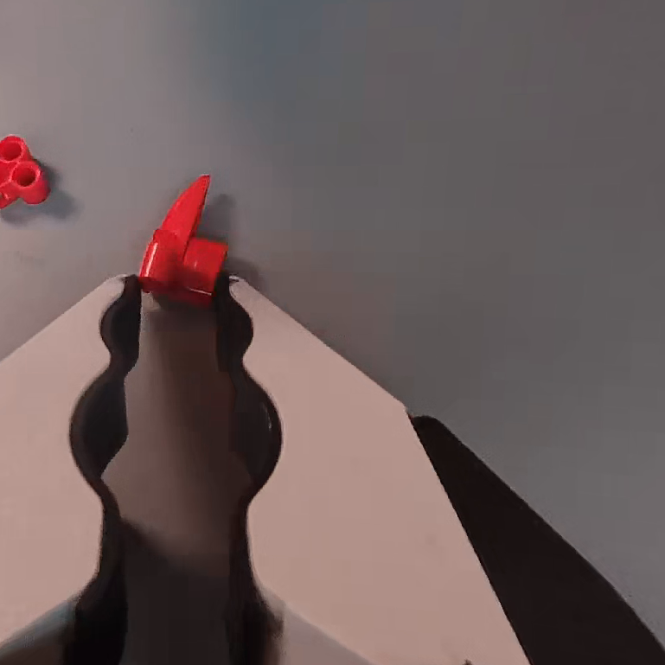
Tell me if the grey table at [472, 58] is farther away than pixel [42, 344]. Return a boolean.

true

Camera-to-pixel [587, 326] range?

around 16.3 centimeters

camera to pixel [384, 351] distance pls

around 15.6 centimeters

Which is farther out, pixel [354, 403] or pixel [171, 304]?

pixel [171, 304]

